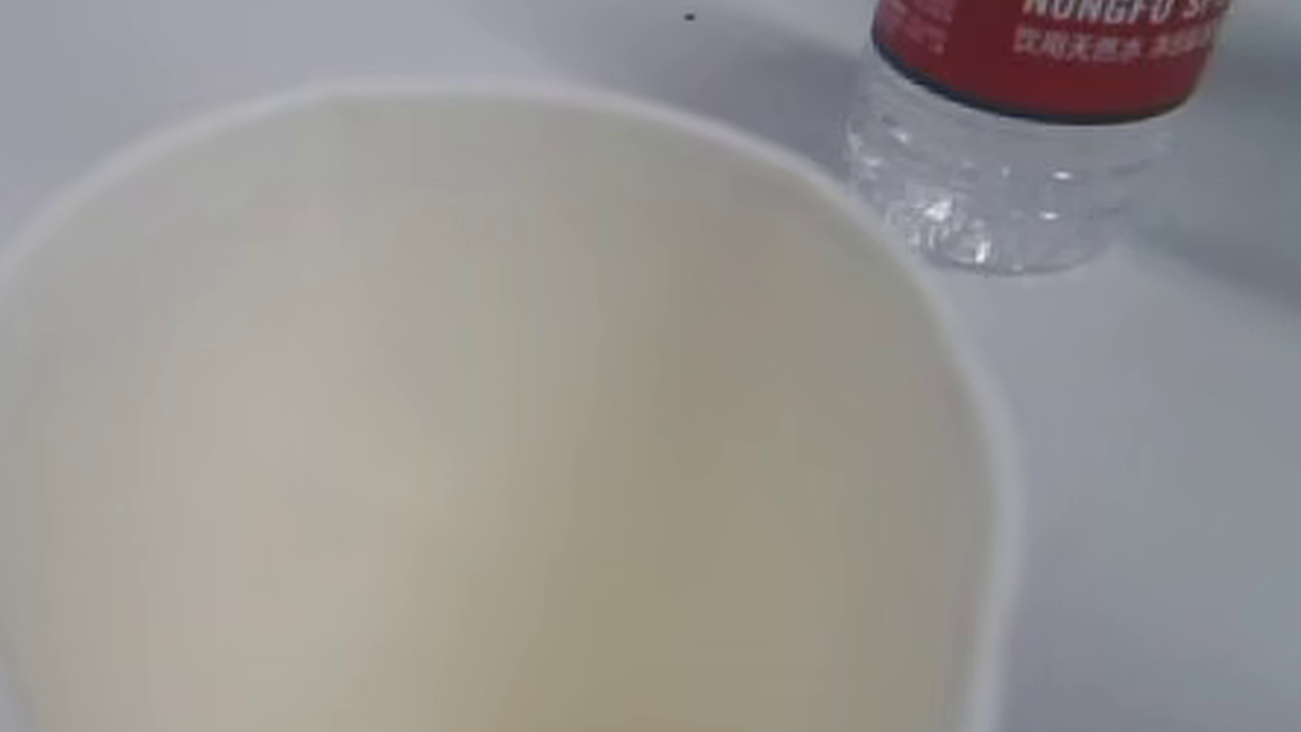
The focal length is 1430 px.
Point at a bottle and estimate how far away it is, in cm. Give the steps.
Position in the image: (986, 127)
Opposite edges: (878, 16), (1192, 91)
Size in pixels = sqrt((1192 - 878)^2 + (91 - 16)^2) = 323 px
Real size: about 6.7 cm
Depth = focal length * real size / size in pixels = 1430 * 6.7 / 323 = 29.7 cm
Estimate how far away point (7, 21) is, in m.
0.378
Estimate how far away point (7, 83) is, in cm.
35.3
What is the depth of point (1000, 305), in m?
0.319
